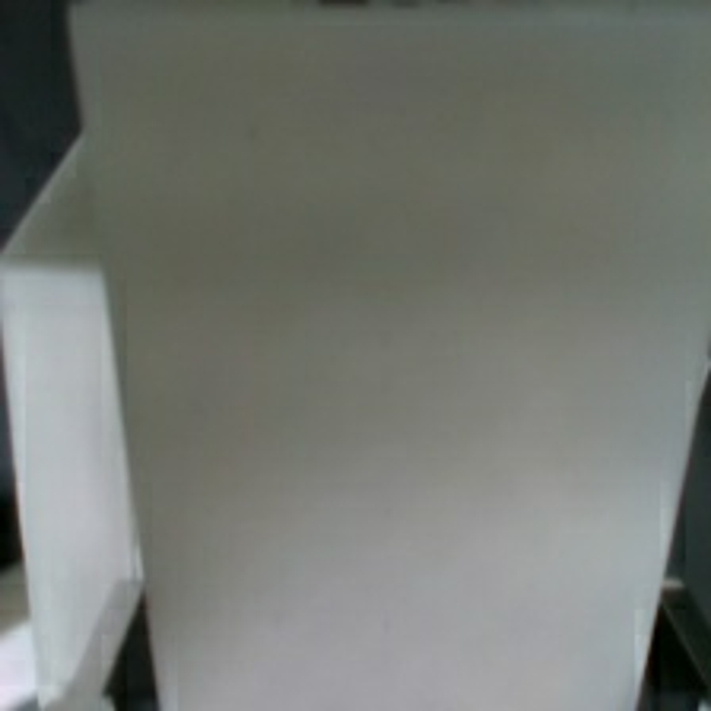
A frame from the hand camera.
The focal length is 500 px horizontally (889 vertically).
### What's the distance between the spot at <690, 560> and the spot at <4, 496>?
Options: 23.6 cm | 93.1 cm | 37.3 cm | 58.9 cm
37.3 cm

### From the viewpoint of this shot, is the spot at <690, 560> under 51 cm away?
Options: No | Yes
Yes

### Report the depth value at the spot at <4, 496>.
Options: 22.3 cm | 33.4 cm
22.3 cm

